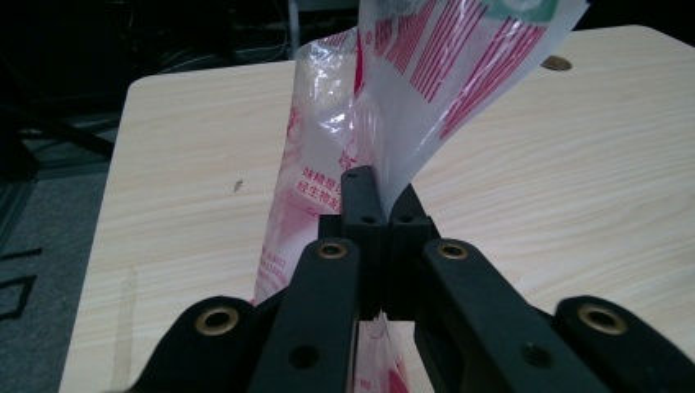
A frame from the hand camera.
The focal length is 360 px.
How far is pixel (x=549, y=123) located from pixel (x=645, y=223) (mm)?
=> Best guess: 144 mm.
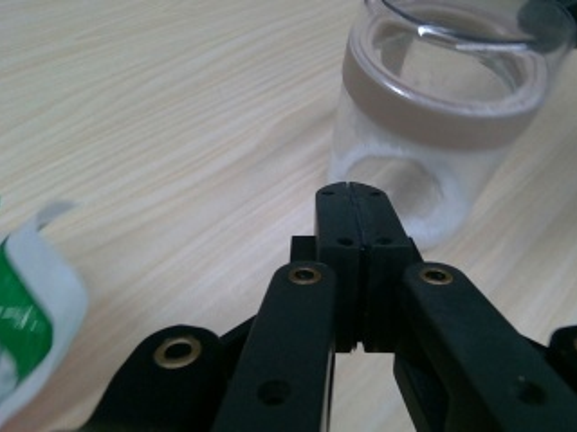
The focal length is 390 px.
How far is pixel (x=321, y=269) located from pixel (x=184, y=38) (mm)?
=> Best guess: 288 mm.
